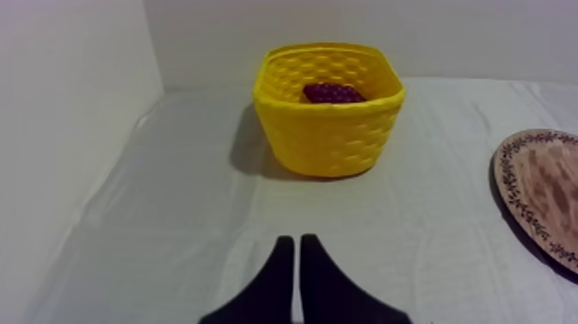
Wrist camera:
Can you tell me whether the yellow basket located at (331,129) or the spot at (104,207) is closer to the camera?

The yellow basket located at (331,129).

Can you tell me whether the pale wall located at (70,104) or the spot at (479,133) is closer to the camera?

The pale wall located at (70,104).

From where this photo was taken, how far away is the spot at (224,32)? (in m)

0.654 m.

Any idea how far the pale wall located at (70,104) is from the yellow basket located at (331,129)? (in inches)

15.0 in.

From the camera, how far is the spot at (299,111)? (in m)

0.360 m.

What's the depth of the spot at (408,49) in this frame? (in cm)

64.6 cm.

